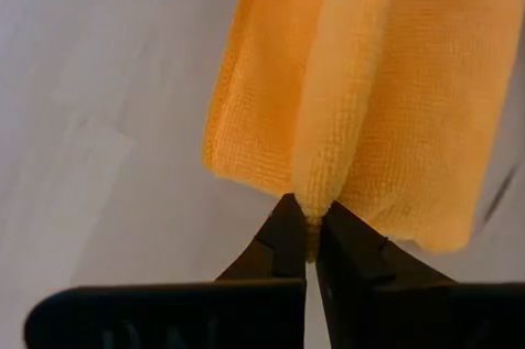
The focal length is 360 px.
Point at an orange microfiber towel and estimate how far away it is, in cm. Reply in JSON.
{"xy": [356, 105], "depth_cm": 10.4}
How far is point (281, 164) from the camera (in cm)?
12.9
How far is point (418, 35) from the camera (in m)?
0.127
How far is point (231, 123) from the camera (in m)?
0.135
